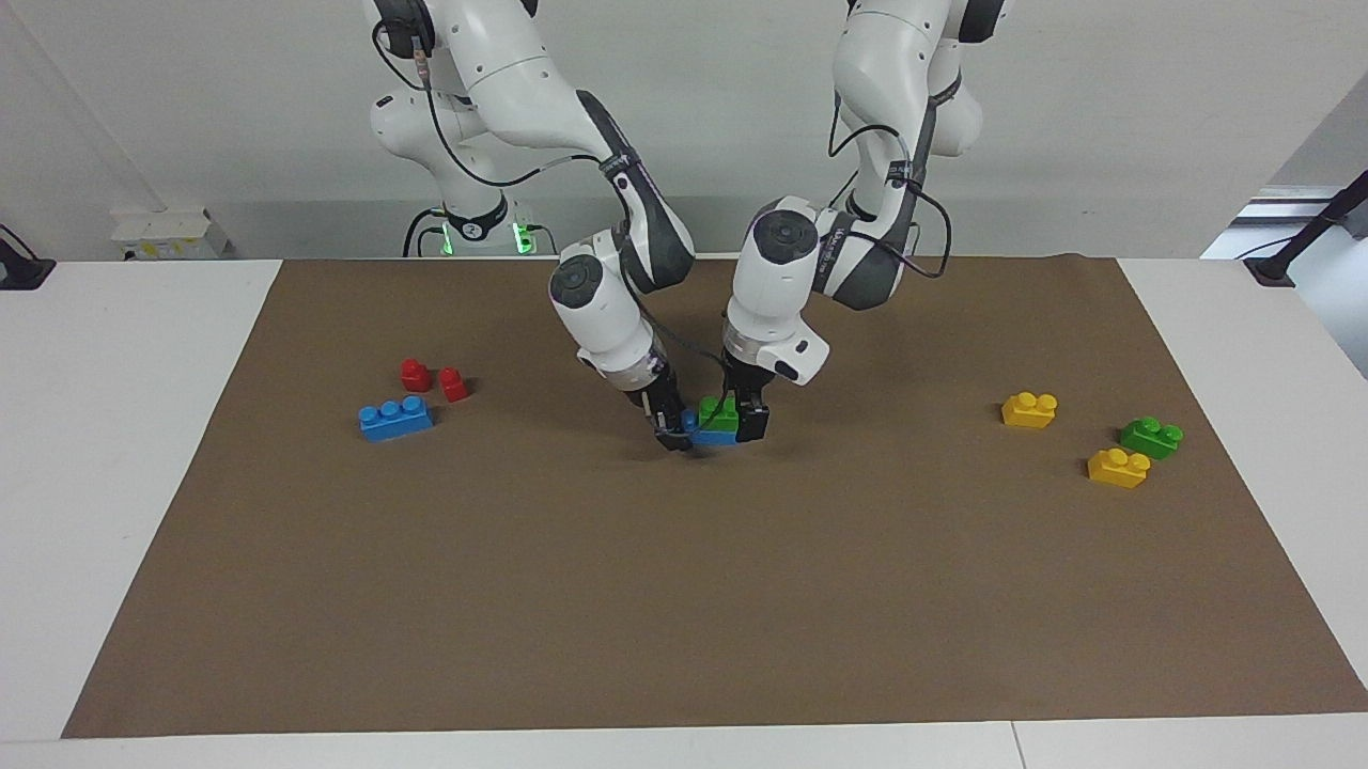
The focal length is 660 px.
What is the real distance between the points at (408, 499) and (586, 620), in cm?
31.7
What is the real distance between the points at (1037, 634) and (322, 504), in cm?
99.0
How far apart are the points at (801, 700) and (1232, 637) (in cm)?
58.1
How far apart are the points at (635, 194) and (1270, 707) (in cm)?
100.5
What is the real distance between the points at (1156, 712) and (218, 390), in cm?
140.2
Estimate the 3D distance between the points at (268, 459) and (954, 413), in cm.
105.2
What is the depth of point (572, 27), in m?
1.50
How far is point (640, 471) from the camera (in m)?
0.98
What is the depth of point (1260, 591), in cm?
89.8
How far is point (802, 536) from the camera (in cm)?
92.4
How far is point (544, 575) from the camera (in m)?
0.89
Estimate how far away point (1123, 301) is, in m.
1.20
